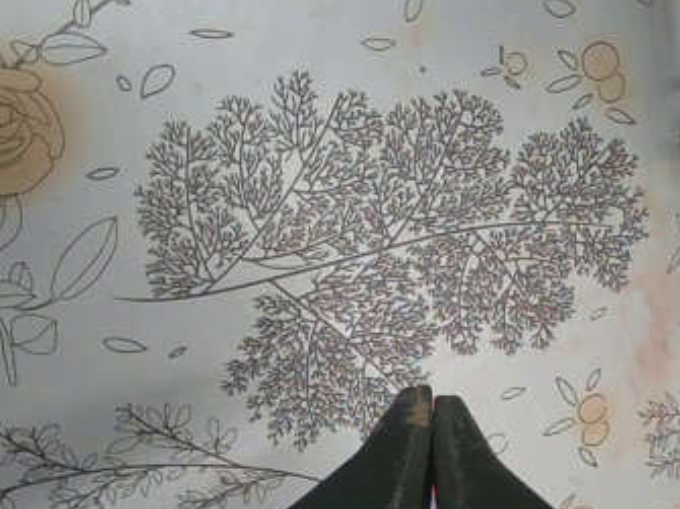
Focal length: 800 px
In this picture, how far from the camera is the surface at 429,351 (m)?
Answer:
0.202 m
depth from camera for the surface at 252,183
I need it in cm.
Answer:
18.2 cm
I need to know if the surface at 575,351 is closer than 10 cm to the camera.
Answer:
no
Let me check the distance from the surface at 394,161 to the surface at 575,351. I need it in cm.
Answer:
7.5 cm
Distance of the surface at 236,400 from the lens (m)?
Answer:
0.189 m
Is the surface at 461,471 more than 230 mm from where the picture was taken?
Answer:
no
